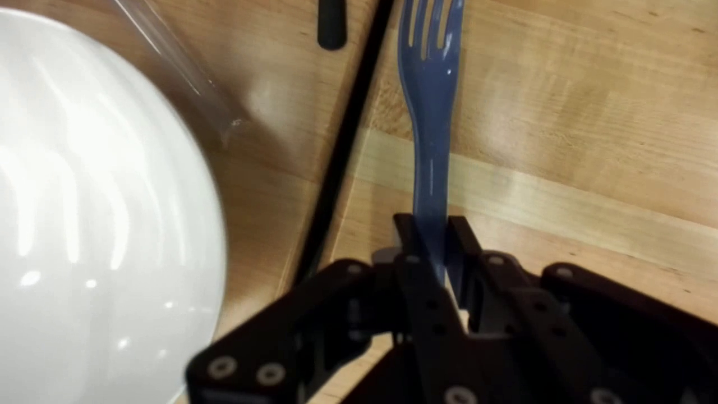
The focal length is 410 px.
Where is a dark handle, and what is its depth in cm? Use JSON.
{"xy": [327, 18], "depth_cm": 21.2}
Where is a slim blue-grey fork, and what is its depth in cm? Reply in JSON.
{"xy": [429, 73], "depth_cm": 17.1}
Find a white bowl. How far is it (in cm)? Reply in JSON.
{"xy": [113, 243], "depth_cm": 21.1}
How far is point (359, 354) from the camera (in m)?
0.123
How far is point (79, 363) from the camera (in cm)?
20.5
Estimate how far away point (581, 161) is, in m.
0.220
